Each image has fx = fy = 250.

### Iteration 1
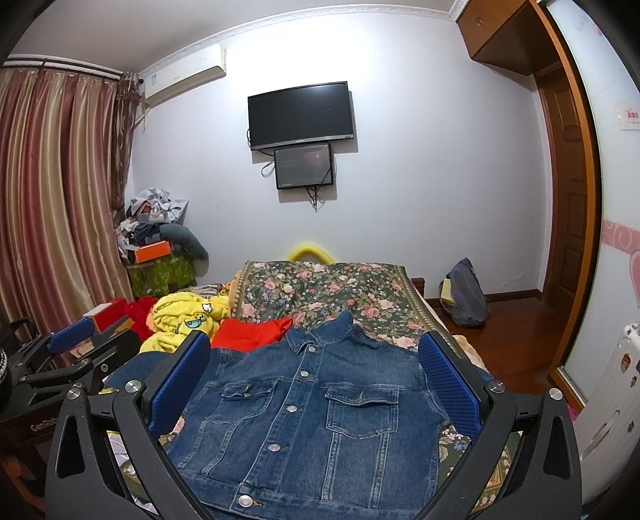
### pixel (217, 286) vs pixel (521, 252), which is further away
pixel (521, 252)

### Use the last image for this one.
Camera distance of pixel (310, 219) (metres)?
1.72 m

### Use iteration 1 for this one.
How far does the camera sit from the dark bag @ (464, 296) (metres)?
1.45 m


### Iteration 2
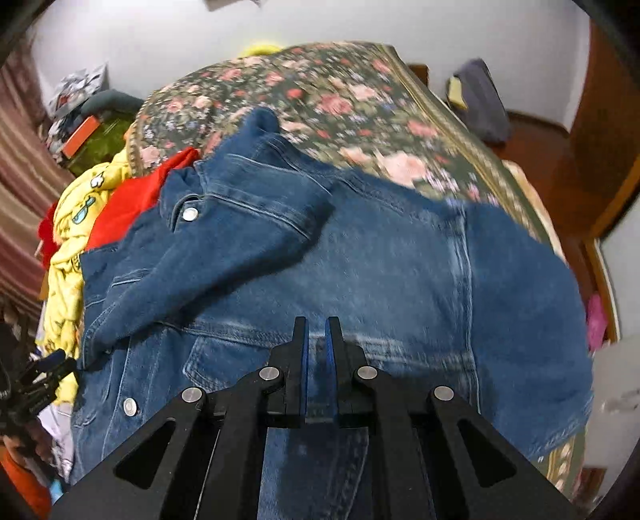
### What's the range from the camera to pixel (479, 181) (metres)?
0.21 m

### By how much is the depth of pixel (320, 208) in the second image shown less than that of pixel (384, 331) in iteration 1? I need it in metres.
0.45 m

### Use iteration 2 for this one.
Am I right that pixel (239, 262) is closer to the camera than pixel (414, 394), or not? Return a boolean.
false

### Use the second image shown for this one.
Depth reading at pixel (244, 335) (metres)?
0.16 m

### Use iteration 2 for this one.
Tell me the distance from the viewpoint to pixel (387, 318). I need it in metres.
0.15 m

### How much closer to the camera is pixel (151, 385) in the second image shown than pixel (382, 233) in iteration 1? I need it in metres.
1.53 m

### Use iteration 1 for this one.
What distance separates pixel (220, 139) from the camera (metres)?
1.63 m

